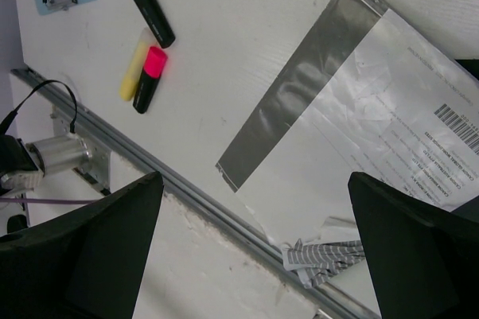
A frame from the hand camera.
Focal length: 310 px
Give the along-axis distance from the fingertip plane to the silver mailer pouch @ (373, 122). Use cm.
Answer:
That'd be 9.2 cm.
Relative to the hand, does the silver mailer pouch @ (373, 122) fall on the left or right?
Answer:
Right.
